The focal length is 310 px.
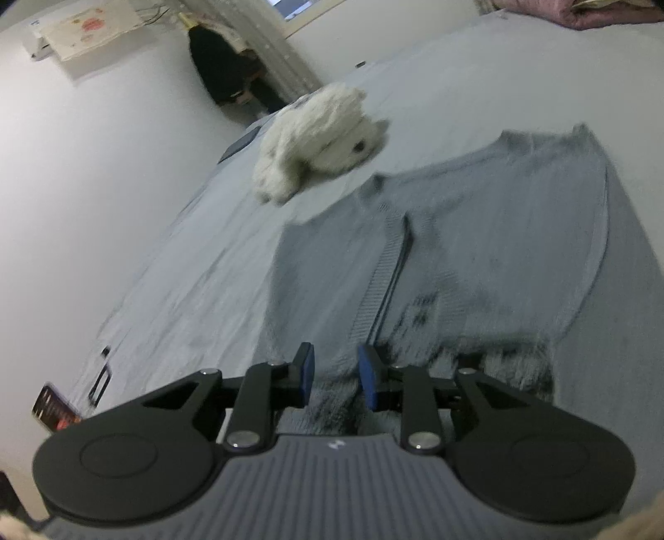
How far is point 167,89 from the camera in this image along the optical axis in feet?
5.58

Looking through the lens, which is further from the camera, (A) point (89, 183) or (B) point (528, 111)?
(A) point (89, 183)

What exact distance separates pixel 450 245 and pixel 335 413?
14.1cm

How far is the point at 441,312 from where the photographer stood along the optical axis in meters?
0.18

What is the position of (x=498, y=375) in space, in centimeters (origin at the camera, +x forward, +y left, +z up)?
(14.0, -8.6, -5.3)

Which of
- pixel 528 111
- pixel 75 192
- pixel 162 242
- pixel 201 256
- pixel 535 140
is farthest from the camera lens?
pixel 75 192

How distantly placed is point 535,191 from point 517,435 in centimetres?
20.4

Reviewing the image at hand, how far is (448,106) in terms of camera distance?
39.0 centimetres

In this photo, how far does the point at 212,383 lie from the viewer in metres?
0.08

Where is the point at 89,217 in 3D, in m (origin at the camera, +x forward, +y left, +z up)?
(1.274, 1.352, 0.321)

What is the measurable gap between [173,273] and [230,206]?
0.676 ft

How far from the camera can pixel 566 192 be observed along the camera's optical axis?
17.2 centimetres

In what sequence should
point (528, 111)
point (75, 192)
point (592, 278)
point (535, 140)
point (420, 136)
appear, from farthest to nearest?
point (75, 192) → point (420, 136) → point (528, 111) → point (535, 140) → point (592, 278)

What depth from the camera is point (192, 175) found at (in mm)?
1866

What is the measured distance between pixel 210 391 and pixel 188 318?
15.81 inches

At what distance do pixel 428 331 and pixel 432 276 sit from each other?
0.137 ft

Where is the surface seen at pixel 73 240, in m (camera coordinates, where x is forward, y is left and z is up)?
(1.191, 1.391, 0.187)

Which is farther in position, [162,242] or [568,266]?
[162,242]

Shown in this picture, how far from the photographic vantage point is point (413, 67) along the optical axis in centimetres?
65.3

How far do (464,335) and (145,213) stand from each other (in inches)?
74.59

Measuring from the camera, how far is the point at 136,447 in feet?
0.16

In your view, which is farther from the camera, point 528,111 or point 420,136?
point 420,136

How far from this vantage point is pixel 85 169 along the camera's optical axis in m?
1.25
